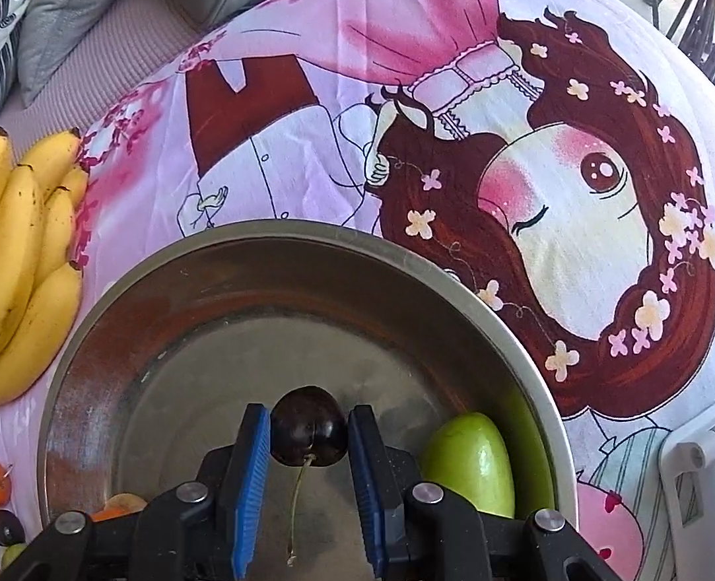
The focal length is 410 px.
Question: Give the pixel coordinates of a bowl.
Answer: 385,372

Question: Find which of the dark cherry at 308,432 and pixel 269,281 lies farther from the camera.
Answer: pixel 269,281

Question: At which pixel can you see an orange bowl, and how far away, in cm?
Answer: no orange bowl in this image

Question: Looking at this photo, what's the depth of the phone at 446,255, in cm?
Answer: not in view

